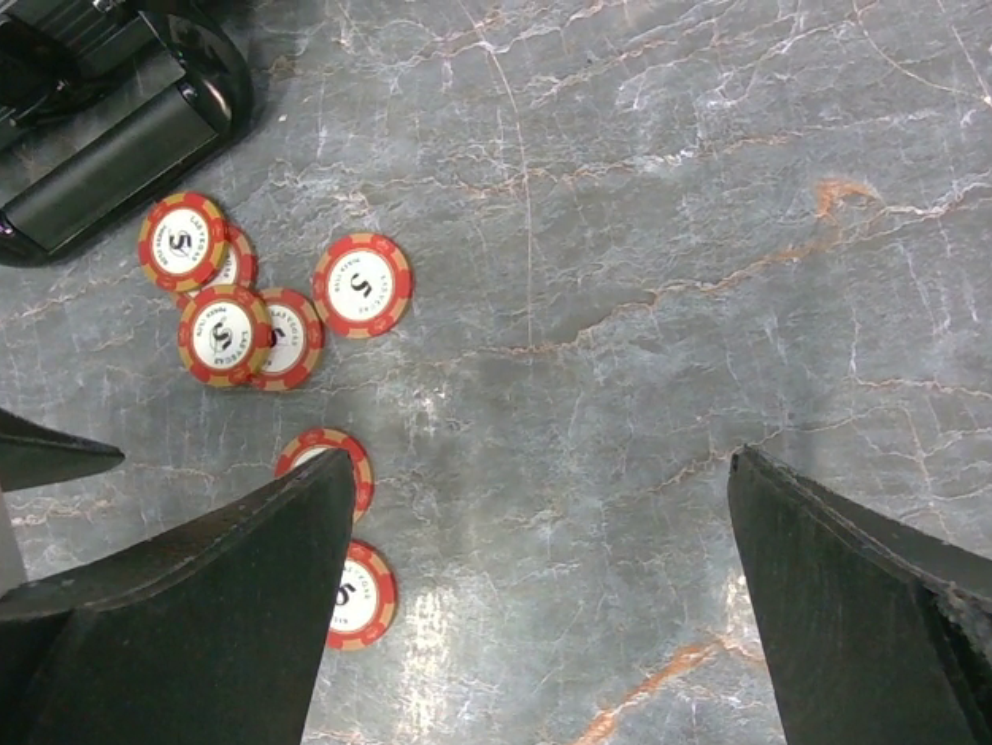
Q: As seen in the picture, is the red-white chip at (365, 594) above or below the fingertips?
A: below
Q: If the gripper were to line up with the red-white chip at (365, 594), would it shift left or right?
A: left
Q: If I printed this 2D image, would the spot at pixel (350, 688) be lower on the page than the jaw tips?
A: yes
